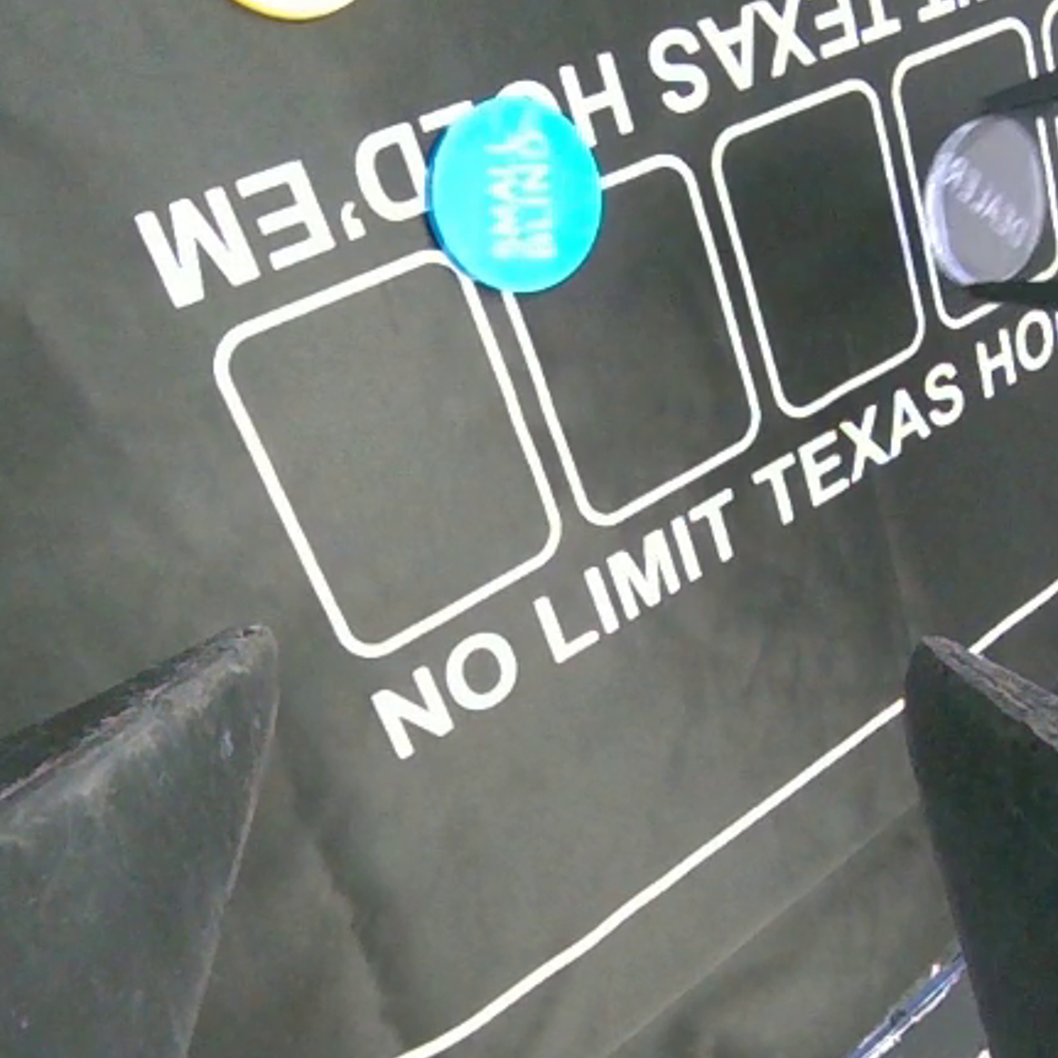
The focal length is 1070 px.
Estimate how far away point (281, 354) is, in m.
0.261
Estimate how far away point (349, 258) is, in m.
0.266
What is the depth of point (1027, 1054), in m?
0.108
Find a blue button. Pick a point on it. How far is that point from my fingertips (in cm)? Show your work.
Where the fingertips would meet: pixel (584, 654), depth ~ 14.9 cm
Blue button: pixel (516, 192), depth ~ 28.0 cm
Ahead = object depth - fingertip depth = 28.0 - 14.9 = 13.1 cm
Right of the fingertips ~ -2.0 cm
Down from the fingertips ~ -10.6 cm
Distance = sqrt(ahead**2 + right**2 + down**2) = sqrt(13.1**2 + (-2.0)**2 + (-10.6)**2) = 17.0 cm
